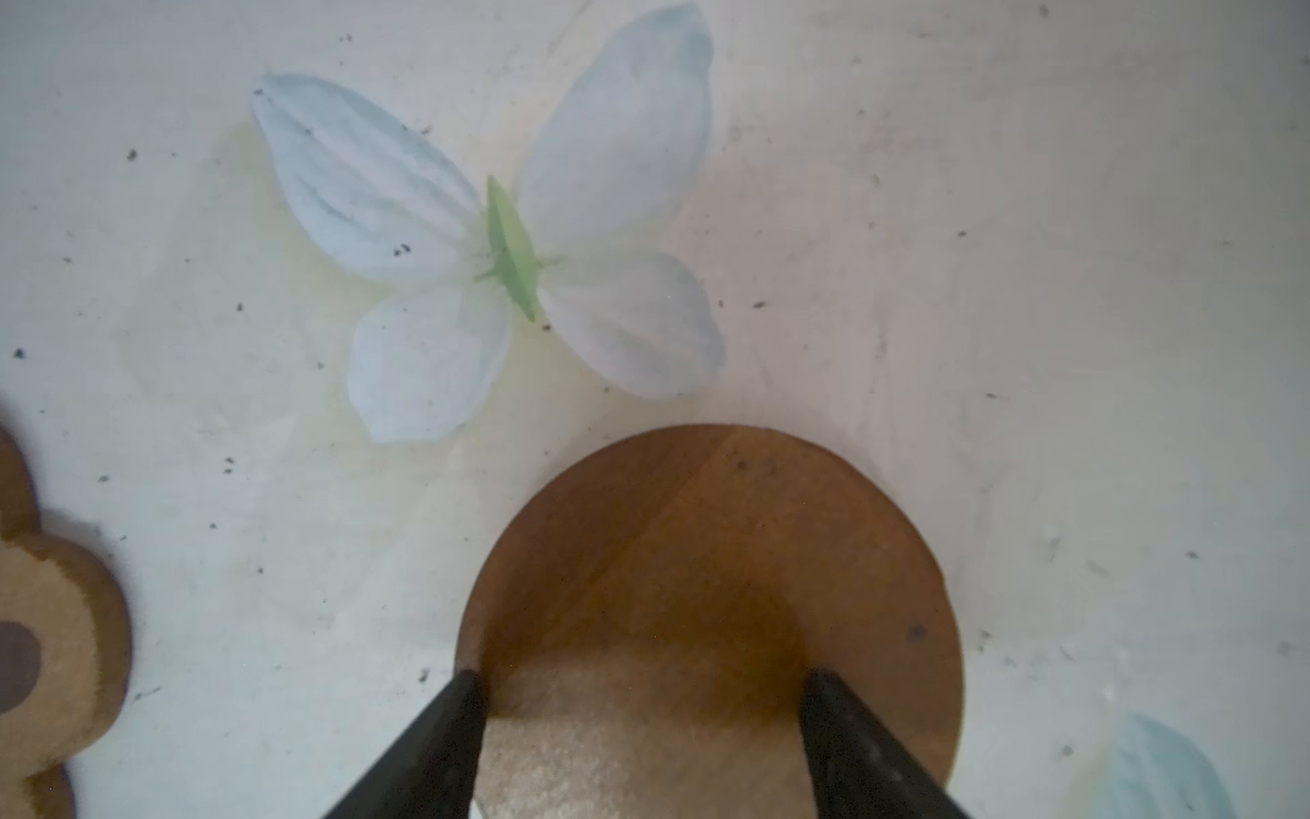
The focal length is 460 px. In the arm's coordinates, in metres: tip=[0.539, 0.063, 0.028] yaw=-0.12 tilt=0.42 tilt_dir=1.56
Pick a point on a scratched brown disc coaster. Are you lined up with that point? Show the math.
Scratched brown disc coaster: pixel (711, 564)
Spot straight below the gripper: (638, 686)
Gap right in the image: about 0.015 m
Gap up in the image: about 0.024 m
Image right, in the arm's axes = (cos(yaw), sin(yaw)) = (cos(-0.12), sin(-0.12)) = (0.993, -0.120)
Image up, in the arm's axes = (-sin(yaw), cos(yaw)) = (0.120, 0.993)
Move = gap right * image right + gap up * image up = 0.015 * (0.993, -0.120) + 0.024 * (0.120, 0.993) = (0.018, 0.022) m
Goal = tip + move = (0.539, 0.063) + (0.018, 0.022) = (0.557, 0.085) m
Distance to move = sqrt(0.018^2 + 0.022^2) = 0.028 m
Lined up (within 0.02 m)? 0.028 >= 0.02, so no
